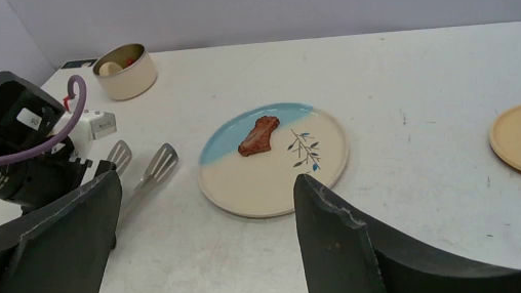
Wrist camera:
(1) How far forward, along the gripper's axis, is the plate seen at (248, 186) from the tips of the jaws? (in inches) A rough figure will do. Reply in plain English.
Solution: The along-axis distance from the fingertips to the plate seen at (248, 186) works out to 8 in.
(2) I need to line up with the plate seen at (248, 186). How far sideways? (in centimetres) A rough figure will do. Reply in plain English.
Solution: Taken left-right from the claw, the plate seen at (248, 186) is located 4 cm right.
